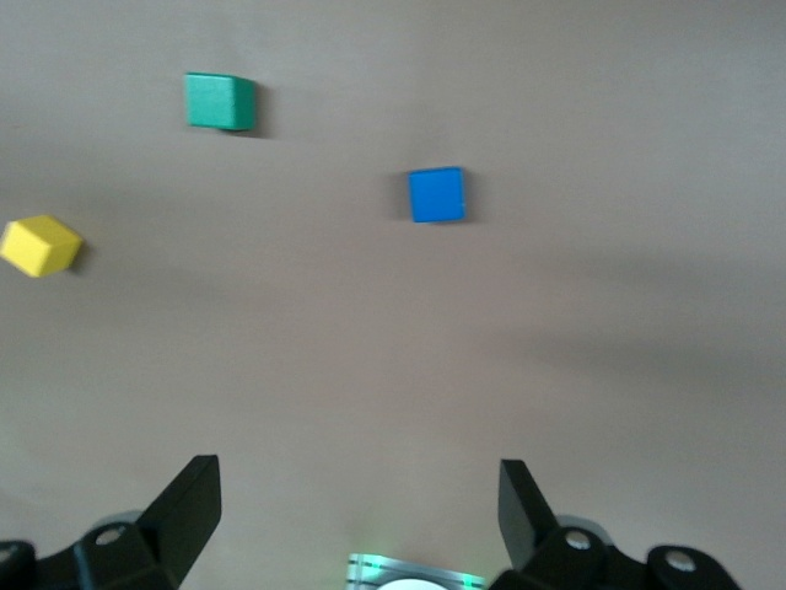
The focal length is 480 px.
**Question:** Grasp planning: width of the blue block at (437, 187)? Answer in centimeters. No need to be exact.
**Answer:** 5 centimeters

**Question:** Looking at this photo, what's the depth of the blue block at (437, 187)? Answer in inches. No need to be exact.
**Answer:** 18 inches

